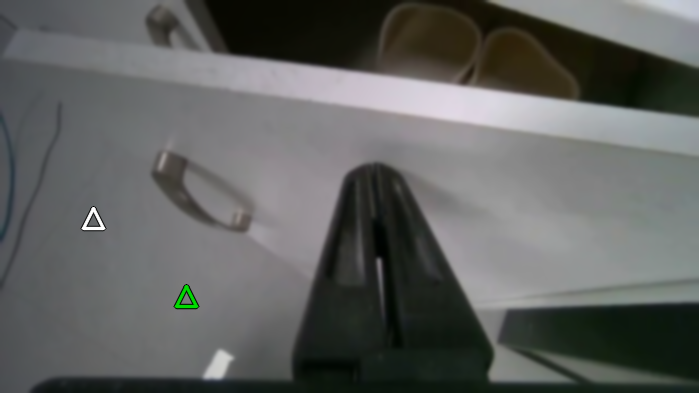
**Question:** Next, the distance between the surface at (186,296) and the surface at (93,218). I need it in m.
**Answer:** 0.377 m.

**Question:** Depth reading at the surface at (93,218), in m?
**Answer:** 1.035 m.

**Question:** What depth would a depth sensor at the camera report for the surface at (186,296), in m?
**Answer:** 0.954 m.

